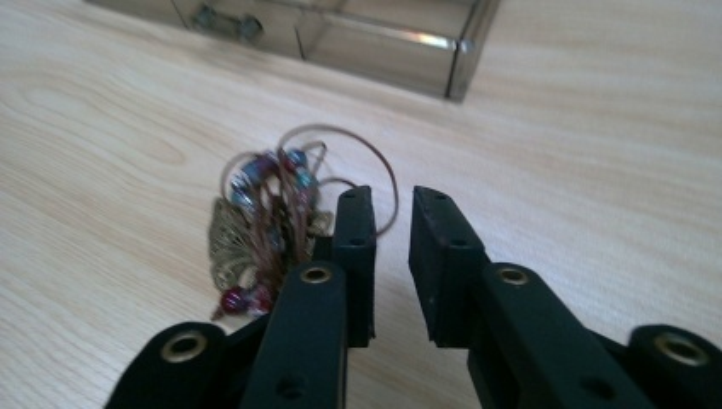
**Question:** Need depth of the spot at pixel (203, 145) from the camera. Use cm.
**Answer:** Maybe 16.1 cm.

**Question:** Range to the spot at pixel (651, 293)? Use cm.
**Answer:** That's 12.1 cm.

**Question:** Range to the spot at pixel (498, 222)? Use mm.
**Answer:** Roughly 136 mm from the viewpoint.

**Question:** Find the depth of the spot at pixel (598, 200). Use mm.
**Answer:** It's about 138 mm away.

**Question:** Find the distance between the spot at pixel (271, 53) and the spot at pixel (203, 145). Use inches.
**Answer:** My estimate is 2.4 in.

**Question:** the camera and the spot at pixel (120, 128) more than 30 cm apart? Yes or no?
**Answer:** no

